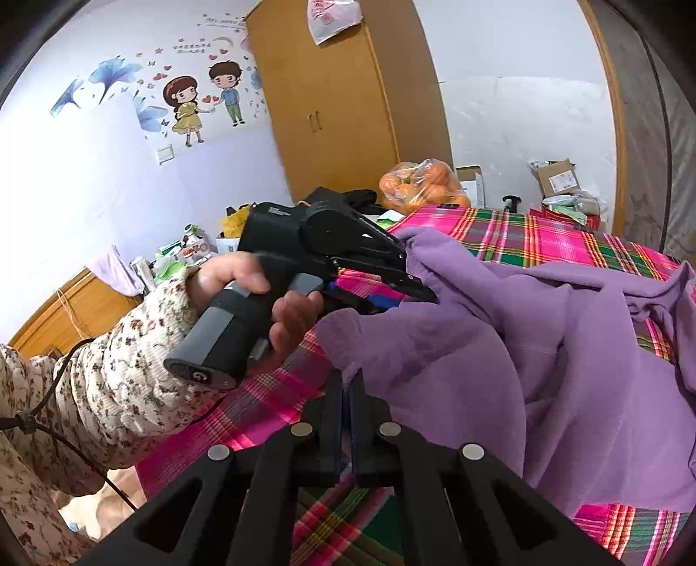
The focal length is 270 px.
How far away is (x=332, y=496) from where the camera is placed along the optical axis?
0.15 meters

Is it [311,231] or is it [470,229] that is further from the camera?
[470,229]

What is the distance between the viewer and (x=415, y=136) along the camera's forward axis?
98.6cm

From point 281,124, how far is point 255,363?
5.098 feet

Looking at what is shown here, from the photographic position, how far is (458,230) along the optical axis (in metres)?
0.46

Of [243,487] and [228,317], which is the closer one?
[243,487]

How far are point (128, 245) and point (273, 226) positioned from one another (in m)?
1.31

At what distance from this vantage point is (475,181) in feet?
3.86

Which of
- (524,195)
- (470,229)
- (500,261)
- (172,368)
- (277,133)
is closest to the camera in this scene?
(172,368)

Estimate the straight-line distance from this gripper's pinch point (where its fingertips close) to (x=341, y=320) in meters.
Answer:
0.03

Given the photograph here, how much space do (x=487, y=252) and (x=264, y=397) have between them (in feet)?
1.20

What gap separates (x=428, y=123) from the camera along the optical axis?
103.3cm

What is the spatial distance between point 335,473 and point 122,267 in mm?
1233

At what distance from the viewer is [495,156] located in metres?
1.09

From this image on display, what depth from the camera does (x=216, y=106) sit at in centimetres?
104.6

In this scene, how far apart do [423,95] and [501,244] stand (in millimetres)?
1085

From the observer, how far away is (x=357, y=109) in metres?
0.91

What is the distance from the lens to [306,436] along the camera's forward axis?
0.241 feet

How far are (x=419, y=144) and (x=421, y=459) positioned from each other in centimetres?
127.8

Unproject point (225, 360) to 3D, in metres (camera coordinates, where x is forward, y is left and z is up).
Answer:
(0.126, 0.061, -0.029)

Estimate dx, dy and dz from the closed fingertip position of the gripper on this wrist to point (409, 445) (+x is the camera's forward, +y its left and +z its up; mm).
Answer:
(-59, -18, -5)

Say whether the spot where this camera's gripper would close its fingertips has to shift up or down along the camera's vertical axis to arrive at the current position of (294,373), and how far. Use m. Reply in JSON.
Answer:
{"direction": "down", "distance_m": 0.032}

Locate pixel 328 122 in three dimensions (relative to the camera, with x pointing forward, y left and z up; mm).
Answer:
(1038, 77, 850)

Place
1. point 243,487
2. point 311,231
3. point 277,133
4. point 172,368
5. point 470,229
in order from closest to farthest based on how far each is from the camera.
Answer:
point 243,487
point 172,368
point 311,231
point 470,229
point 277,133

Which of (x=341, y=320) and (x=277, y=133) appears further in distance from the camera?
(x=277, y=133)

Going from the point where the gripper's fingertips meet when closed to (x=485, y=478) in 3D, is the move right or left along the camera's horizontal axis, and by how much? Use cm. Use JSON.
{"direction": "right", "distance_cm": 3.6}

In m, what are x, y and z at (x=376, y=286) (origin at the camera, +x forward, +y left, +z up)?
(0.356, -0.042, 0.024)
